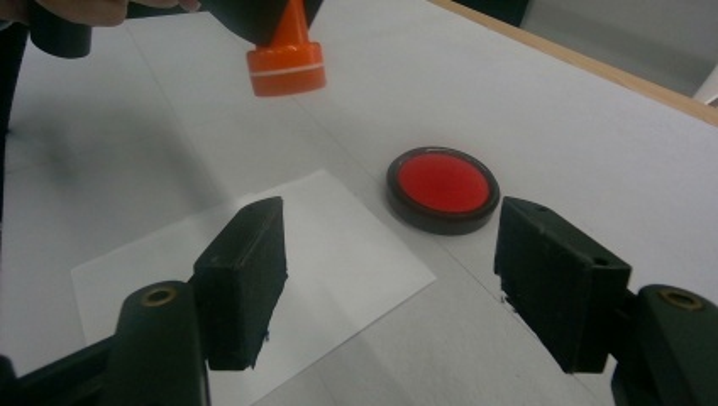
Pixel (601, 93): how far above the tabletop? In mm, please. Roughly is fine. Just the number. 0
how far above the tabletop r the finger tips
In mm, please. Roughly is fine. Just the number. 74
